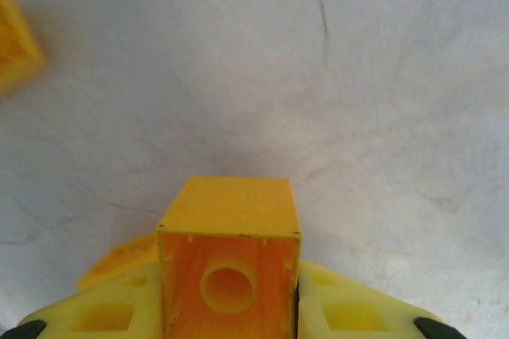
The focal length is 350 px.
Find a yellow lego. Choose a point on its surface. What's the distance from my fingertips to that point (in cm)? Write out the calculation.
Where the fingertips would meet: at (228, 283), depth ≈ 9.3 cm
Yellow lego: at (229, 235), depth ≈ 7.2 cm
Ahead = object depth - fingertip depth = 7.2 - 9.3 = -2.1 cm
Right of the fingertips ≈ 0.0 cm
Down from the fingertips ≈ -1.8 cm
Straight-line distance = sqrt(ahead^2 + right^2 + down^2) = sqrt((-2.1)^2 + 0.0^2 + (-1.8)^2) = 2.8 cm
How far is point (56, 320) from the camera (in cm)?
6.3
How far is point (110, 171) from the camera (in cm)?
15.7
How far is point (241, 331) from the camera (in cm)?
7.8
